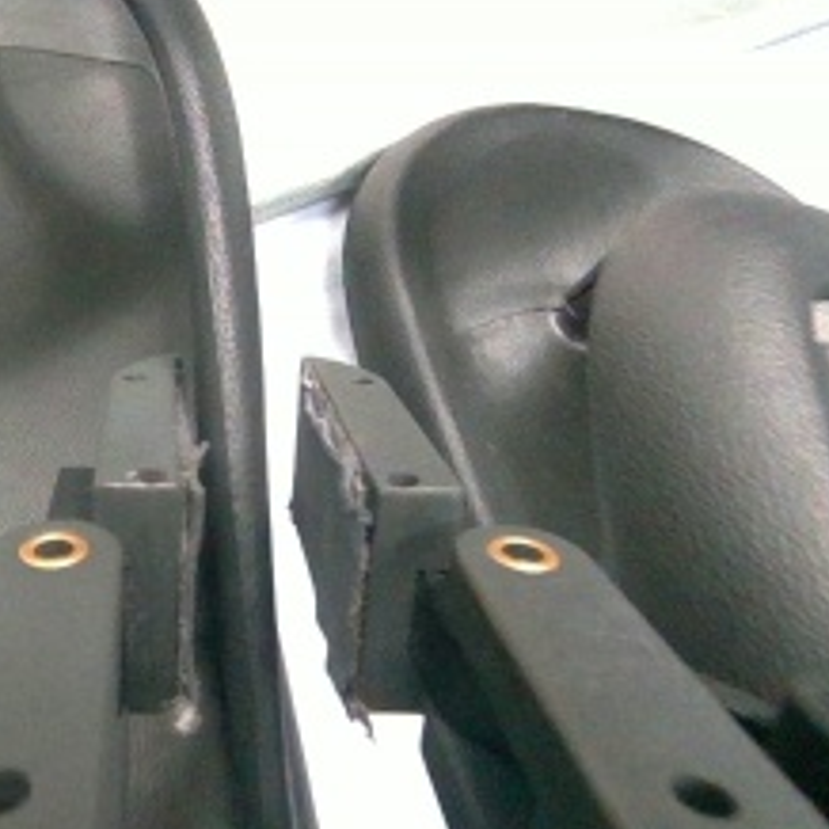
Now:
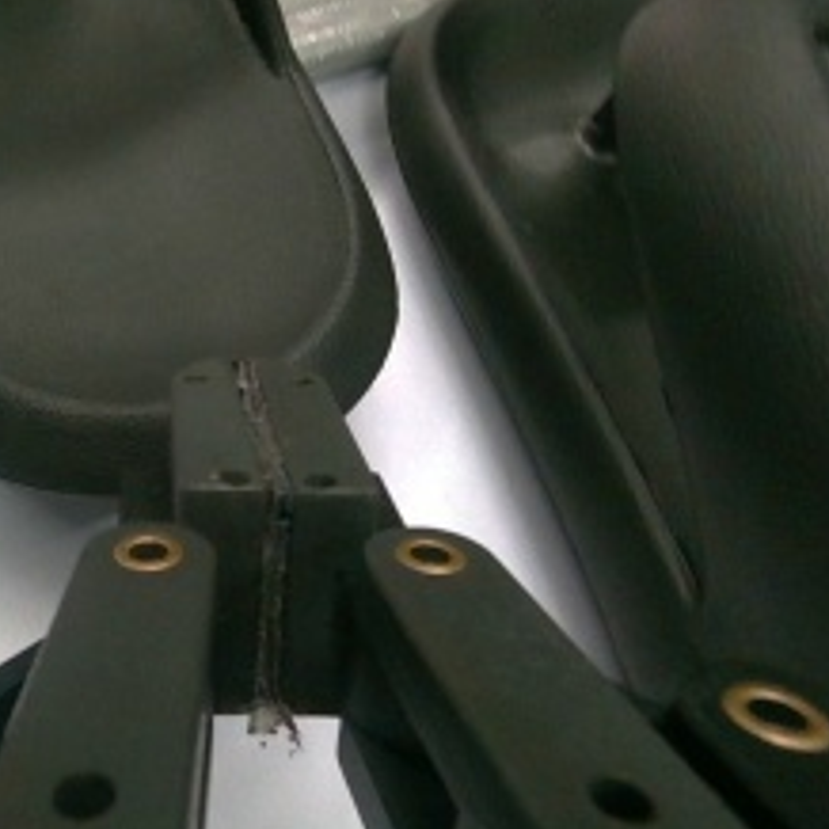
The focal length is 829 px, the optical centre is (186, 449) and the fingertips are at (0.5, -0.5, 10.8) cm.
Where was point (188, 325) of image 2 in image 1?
[65, 655]
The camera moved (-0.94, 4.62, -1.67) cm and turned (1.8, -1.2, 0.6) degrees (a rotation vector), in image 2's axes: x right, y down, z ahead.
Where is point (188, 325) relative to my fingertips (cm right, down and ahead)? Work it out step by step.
Same point in image 1: (65, 655)
Lens distortion: small
Corrected for the turn = (65, 655) rotated by (-1.8, 1.2, -0.6) degrees = (84, 683)
Shift in y = 683 − 325 = 358 px
Pixels from centre = 683 − 449 = 234 px
Depth = (focal length × move down − pixels from centre × move ahead) / shift = (829 × 4.62 − 234 × (-1.67)) / 358 = (3829.98 − (-390.78)) / 358 = 4220.76 / 358 = 11.8 cm
Right of the camera = (x − centre x) × depth / focal length = (188 − 186) × 11.8 / 829 = 0.0 cm
Down from the camera = (y − centre y) × depth / focal length = (325 − 449) × 11.8 / 829 = -1.8 cm
Offset = (right, down, depth) − fingertips = (0.0, -1.8, 11.8) − (0.5, -0.5, 10.8) = (-0.5, -1.3, 1.0) cm
Would closing now pinch that exact spot? maybe
